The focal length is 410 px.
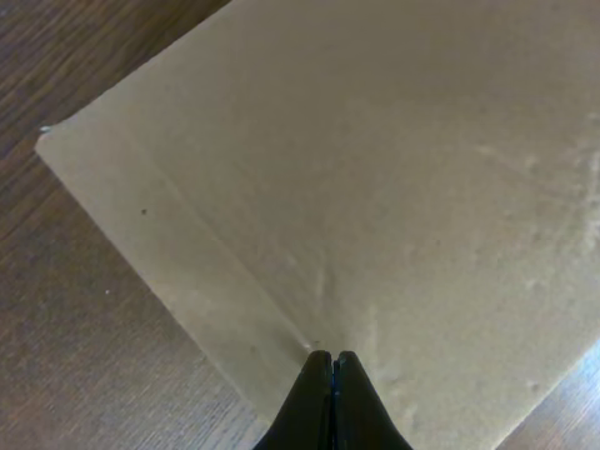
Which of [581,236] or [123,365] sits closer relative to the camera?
[581,236]

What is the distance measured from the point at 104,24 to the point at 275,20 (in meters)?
0.128

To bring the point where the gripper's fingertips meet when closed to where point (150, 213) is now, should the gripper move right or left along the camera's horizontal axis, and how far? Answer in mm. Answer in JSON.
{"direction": "left", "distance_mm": 45}

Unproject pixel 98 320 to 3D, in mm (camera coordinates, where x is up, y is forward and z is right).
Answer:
(-48, 212, -100)

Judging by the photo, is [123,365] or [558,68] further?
[123,365]

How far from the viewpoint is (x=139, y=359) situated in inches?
8.54

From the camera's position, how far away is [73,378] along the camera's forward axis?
21.3 cm

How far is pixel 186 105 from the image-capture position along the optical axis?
0.108 meters

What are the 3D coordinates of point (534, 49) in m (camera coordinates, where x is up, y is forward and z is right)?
(0.051, 0.111, 0.068)

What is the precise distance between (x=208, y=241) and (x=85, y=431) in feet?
0.574

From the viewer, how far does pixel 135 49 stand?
202mm

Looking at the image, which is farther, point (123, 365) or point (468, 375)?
point (123, 365)

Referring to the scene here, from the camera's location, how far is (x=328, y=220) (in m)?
0.104

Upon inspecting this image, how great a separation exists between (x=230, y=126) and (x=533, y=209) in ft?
0.276

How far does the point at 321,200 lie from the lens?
0.343ft

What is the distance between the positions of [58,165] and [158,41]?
0.123 meters

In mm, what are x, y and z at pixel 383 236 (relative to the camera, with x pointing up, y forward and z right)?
(-3, 104, 22)

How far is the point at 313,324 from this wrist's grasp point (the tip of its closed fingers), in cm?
1.2

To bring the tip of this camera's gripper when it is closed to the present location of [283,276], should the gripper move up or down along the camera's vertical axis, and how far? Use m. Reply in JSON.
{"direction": "up", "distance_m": 0.021}

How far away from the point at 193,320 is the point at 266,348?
1.9cm

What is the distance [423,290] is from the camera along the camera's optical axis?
10.2cm

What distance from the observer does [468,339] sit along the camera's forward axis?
0.332 ft

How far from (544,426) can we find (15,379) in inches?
12.54

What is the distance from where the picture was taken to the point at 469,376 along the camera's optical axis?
0.329ft

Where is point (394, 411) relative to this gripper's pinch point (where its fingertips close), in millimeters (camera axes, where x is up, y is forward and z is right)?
(-13, 5, 16)
